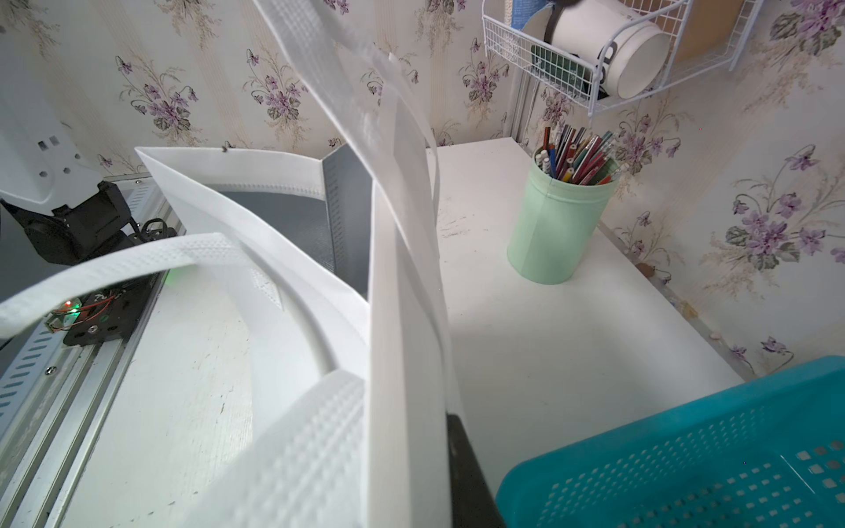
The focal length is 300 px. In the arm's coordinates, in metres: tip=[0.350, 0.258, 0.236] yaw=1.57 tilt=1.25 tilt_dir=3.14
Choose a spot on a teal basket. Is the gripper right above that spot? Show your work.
Teal basket: pixel (737, 459)
Going straight down, the gripper lands at: (421, 526)
Gap right in the picture ≈ 0.306 m
Gap up in the picture ≈ 0.048 m
Picture right, in the arm's axes = (cos(yaw), sin(yaw)) = (cos(1.57), sin(1.57)) = (0.001, 1.000)
Picture up, in the arm's axes = (-sin(yaw), cos(yaw)) = (-1.000, 0.001)
Move = gap right × picture right + gap up × picture up = 0.306 × (0.001, 1.000) + 0.048 × (-1.000, 0.001) = (-0.048, 0.306) m
Target = tip + move = (0.350, 0.258) + (-0.048, 0.306) = (0.302, 0.564) m
Length of the move = √((-0.048)² + 0.306²) = 0.310 m
Lined up (within 0.02 m)? 0.310 ≥ 0.02, so no
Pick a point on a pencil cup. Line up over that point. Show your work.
Pencil cup: pixel (561, 207)
Going straight down, the gripper lands at: (421, 526)
Gap right in the picture ≈ 0.160 m
Gap up in the picture ≈ 0.260 m
Picture right, in the arm's axes = (cos(yaw), sin(yaw)) = (cos(1.57), sin(1.57)) = (0.001, 1.000)
Picture up, in the arm's axes = (-sin(yaw), cos(yaw)) = (-1.000, 0.001)
Move = gap right × picture right + gap up × picture up = 0.160 × (0.001, 1.000) + 0.260 × (-1.000, 0.001) = (-0.260, 0.160) m
Target = tip + move = (0.350, 0.258) + (-0.260, 0.160) = (0.090, 0.418) m
Length of the move = √((-0.260)² + 0.160²) = 0.305 m
Lined up already (within 0.02 m)? 0.305 ≥ 0.02, so no
